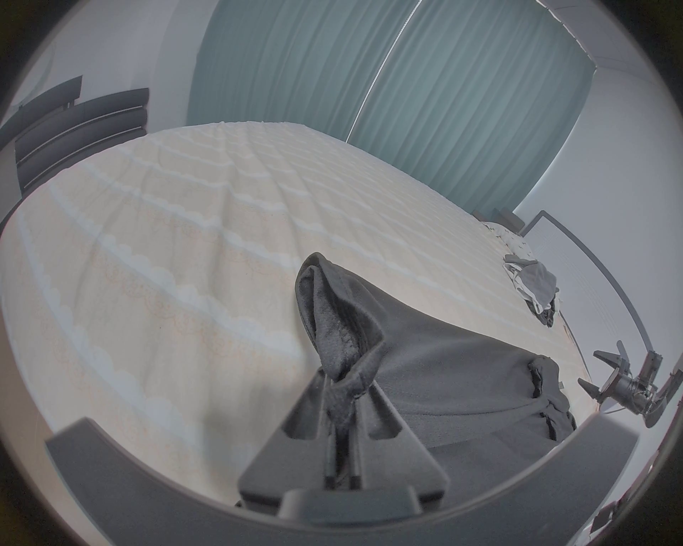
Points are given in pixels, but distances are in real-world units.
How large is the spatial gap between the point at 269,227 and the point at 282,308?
4.02 inches

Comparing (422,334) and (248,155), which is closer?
(422,334)

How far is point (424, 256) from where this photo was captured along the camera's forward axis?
31.3 cm

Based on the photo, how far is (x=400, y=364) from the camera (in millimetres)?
148

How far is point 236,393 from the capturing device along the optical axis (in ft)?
0.286

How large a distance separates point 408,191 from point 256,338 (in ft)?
2.375

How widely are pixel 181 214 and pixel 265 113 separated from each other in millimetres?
1713

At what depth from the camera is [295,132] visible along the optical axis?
0.696m

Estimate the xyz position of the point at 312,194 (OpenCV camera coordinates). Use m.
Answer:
(-0.047, -0.131, 0.293)

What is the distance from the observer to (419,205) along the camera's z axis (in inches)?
22.75

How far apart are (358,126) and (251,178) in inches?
55.55

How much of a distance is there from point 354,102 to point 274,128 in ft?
2.961

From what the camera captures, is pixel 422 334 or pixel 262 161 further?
pixel 262 161

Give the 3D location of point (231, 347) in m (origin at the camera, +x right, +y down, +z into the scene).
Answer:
(-0.071, 0.048, 0.104)

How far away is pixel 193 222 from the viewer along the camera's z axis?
0.154 m

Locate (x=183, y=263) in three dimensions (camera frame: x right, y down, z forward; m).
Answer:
(-0.129, -0.008, 0.123)

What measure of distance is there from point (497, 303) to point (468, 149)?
1.517m

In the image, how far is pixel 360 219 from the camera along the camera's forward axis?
30.0 centimetres

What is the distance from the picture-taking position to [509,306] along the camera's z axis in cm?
36.1

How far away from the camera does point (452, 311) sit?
0.237 metres

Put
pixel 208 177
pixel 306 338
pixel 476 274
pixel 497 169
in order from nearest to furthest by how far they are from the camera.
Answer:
pixel 306 338 → pixel 208 177 → pixel 476 274 → pixel 497 169

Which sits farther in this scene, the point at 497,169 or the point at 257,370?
the point at 497,169

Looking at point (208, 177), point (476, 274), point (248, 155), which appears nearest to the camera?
point (208, 177)
